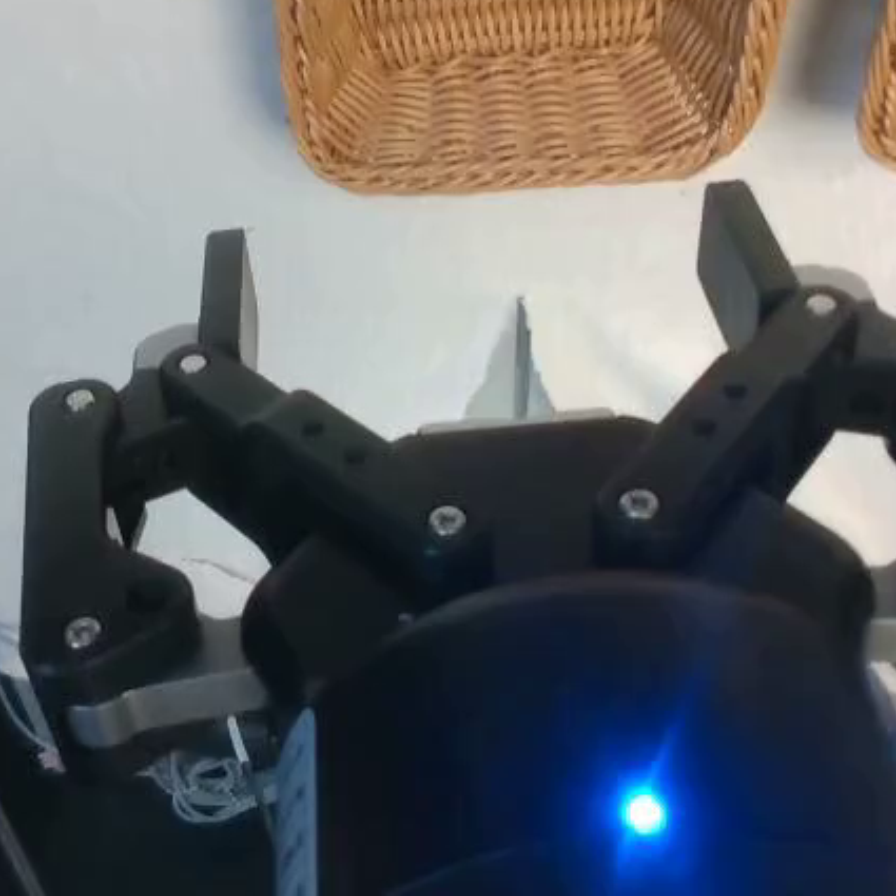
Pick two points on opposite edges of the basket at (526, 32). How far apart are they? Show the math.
Physical span ≈ 19.8 cm
Opposite edges: (281, 39), (778, 39)
Apparent span = 778 − 281 = 497 px
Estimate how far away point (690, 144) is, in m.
0.552
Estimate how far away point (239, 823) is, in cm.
109.9
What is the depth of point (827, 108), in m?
0.610
